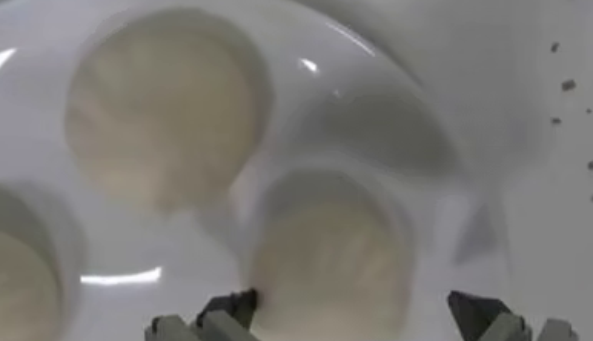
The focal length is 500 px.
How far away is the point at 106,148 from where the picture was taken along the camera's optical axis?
21.0 centimetres

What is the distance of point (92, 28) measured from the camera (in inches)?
8.77

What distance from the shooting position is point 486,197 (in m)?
0.239

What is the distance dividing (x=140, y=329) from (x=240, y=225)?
2.68 inches

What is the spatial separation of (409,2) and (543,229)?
140mm

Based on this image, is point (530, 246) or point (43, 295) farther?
point (530, 246)

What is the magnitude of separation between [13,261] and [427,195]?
0.184 meters

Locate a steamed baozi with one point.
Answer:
(329, 266)

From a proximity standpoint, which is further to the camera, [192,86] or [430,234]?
[430,234]

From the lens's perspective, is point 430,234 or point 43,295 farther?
point 430,234

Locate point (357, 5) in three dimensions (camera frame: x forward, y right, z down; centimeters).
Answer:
(25.2, 3.1, -8.3)

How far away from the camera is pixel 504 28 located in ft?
0.852

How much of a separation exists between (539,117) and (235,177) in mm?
164

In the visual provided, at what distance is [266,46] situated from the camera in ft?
0.758

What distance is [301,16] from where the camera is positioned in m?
0.225

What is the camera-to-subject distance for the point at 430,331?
9.83 inches

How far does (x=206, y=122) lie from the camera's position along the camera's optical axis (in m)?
0.214

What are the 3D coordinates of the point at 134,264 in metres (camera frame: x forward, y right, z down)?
(0.241, -0.076, 0.045)
